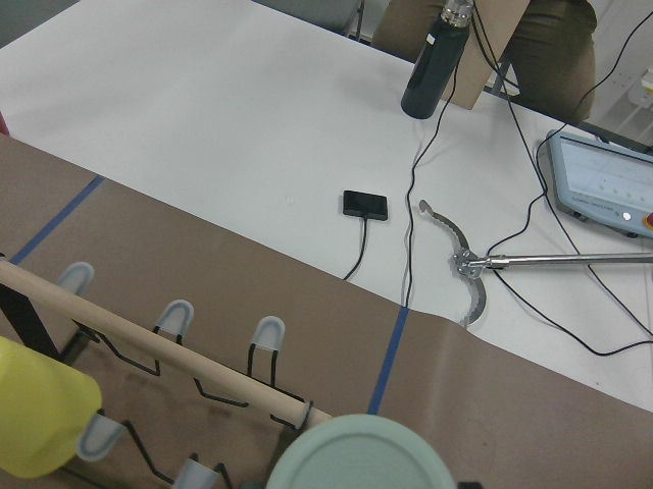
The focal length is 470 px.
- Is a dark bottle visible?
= yes
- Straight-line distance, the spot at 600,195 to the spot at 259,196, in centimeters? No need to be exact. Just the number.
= 63
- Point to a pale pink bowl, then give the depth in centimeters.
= can't see any pale pink bowl
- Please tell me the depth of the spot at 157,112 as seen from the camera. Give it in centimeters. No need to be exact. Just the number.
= 81
